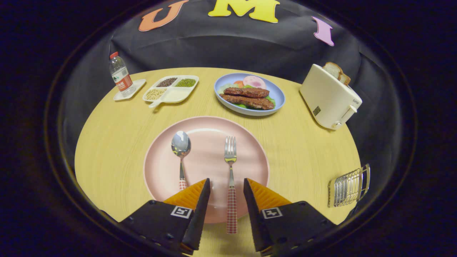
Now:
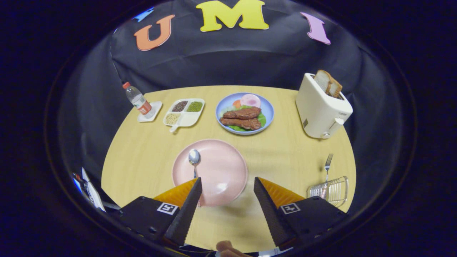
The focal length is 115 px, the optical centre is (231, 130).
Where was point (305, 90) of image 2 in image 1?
[314, 78]
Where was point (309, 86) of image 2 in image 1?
[319, 74]
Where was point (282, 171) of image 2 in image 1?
[302, 163]
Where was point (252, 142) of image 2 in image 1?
[261, 125]
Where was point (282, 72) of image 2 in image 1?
[283, 64]
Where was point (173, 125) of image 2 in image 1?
[154, 101]
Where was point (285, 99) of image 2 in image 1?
[288, 88]
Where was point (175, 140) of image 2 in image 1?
[155, 119]
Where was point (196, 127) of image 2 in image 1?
[186, 104]
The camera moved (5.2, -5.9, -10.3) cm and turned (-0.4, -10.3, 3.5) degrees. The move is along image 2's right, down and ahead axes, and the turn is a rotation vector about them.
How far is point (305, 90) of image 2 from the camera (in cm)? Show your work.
Same point in image 1: (314, 78)
Lens distortion: too large to triangulate
Depth ~ 31.7 cm
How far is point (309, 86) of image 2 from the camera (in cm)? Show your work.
Same point in image 1: (319, 74)
Lens distortion: too large to triangulate
Depth ~ 28.5 cm
